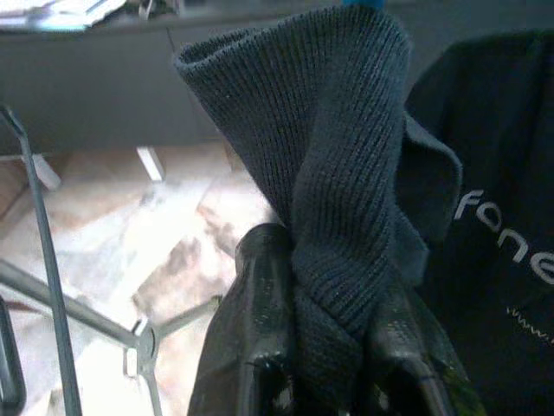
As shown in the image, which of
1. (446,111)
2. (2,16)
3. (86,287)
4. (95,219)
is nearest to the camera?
(446,111)

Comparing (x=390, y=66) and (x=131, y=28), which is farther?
(x=131, y=28)

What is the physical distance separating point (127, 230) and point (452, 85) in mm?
1029

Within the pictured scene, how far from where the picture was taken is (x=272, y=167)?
8.4 centimetres

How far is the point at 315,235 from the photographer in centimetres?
6.6

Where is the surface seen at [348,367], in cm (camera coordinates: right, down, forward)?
(1.1, 2.6, 5.8)

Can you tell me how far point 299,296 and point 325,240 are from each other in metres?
0.011

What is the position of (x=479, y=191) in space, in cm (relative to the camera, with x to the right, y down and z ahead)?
(15.0, -1.3, 25.8)

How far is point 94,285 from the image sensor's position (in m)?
0.949

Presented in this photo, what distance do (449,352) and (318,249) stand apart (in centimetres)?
2.7

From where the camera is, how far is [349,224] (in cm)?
6.2

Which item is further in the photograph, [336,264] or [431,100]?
[431,100]

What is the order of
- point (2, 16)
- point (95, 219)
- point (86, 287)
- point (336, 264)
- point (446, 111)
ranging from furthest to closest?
point (95, 219)
point (86, 287)
point (2, 16)
point (446, 111)
point (336, 264)

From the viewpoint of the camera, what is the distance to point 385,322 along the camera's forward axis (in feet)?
0.187

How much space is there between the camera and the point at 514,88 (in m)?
0.202

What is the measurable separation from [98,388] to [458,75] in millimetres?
898

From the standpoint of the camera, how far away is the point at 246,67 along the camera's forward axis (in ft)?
0.245

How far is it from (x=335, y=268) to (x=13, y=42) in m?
1.046

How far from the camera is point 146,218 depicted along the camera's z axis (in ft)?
3.586

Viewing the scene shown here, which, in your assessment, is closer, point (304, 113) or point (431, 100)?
point (304, 113)

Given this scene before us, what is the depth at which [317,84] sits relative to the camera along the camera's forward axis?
0.071 metres

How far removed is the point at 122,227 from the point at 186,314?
0.495 meters

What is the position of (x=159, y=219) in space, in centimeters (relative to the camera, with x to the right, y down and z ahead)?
(-37.3, 3.2, 108.7)
